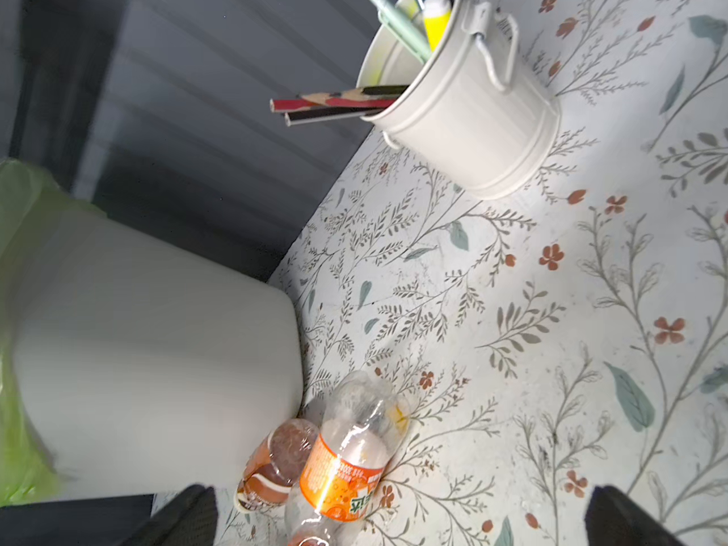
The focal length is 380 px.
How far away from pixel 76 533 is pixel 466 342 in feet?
2.997

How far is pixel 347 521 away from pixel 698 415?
0.228m

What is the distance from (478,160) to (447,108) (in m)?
0.046

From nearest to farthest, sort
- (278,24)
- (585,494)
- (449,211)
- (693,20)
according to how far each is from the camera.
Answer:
(585,494), (693,20), (449,211), (278,24)

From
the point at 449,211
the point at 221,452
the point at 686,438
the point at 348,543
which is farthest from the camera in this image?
the point at 221,452

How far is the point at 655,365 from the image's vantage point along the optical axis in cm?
17.2

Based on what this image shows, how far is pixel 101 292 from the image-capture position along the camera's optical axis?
353 millimetres

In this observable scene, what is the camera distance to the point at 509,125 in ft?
0.793

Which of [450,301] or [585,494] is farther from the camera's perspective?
[450,301]

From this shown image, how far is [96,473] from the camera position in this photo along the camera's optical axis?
35.6 cm

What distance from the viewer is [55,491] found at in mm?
350

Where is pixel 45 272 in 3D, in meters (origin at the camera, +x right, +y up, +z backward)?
(-0.249, -0.001, -0.329)

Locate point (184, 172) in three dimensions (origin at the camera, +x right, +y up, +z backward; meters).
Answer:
(-0.236, 0.125, -0.546)

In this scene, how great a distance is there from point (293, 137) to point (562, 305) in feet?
1.409

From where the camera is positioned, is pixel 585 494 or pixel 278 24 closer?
pixel 585 494

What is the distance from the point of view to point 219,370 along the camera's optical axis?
38.5 centimetres

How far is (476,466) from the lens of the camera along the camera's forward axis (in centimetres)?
23.6

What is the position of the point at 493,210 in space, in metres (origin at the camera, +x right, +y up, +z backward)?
(0.102, 0.045, -0.290)

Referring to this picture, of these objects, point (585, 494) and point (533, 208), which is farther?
point (533, 208)

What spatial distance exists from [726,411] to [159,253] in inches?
18.24

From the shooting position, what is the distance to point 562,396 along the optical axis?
204mm

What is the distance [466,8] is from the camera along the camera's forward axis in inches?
8.14

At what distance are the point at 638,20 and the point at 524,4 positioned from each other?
123 millimetres
